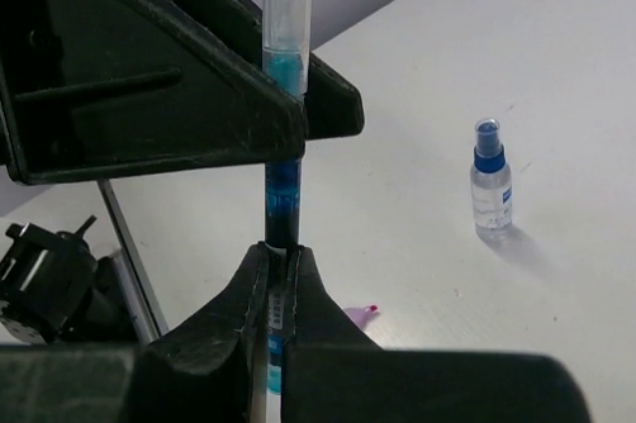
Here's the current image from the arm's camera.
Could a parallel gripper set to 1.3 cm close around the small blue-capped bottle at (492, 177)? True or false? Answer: false
